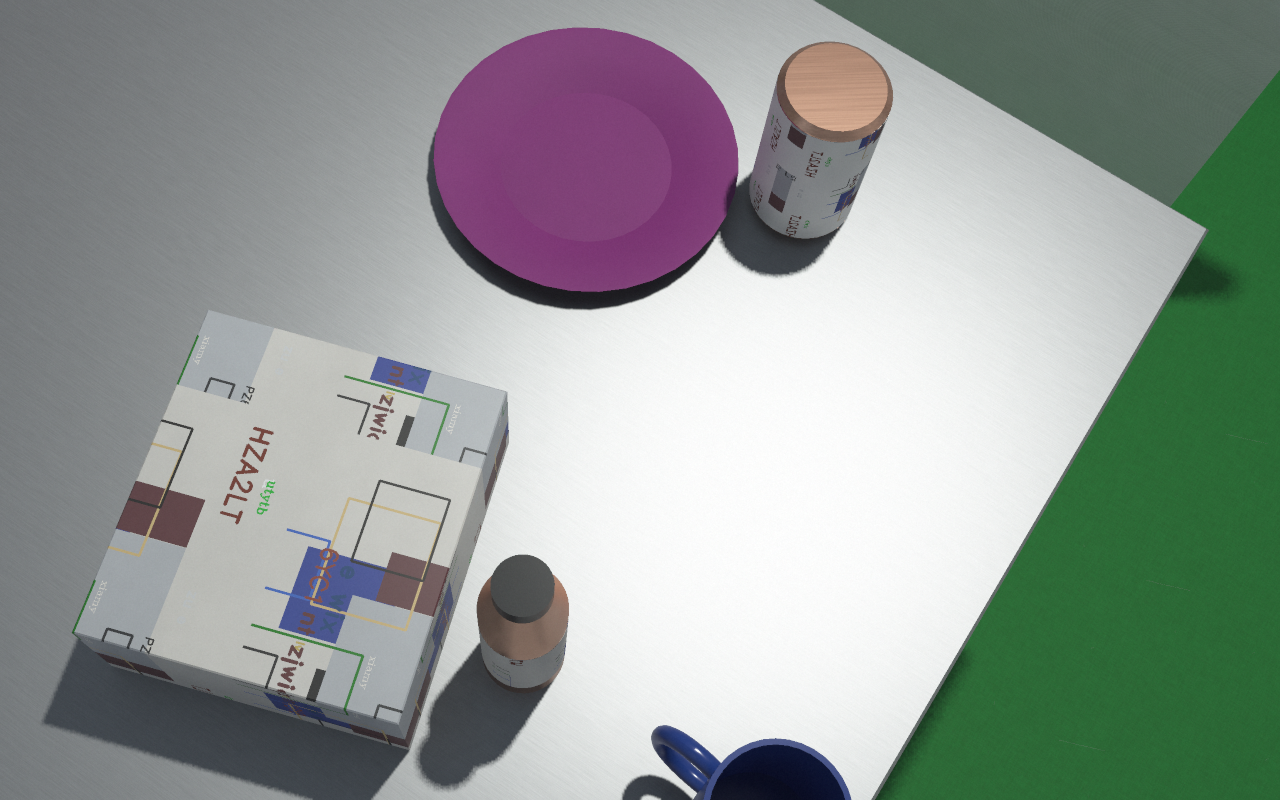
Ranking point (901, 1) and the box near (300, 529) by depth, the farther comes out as point (901, 1).
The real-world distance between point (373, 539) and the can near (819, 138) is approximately 32.5 cm.
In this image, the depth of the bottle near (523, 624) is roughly 71.1 cm.
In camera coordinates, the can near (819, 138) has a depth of 83.1 cm.
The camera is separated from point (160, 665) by 76.2 cm.
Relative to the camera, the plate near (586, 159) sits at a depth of 94.6 cm.
